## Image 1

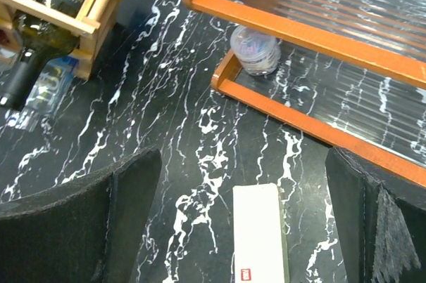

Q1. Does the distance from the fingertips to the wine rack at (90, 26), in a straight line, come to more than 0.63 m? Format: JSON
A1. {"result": false}

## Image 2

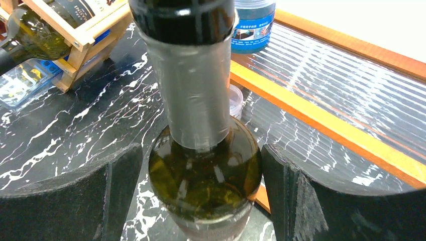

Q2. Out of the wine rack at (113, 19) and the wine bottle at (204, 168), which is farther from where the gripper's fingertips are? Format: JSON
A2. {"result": "wine rack"}

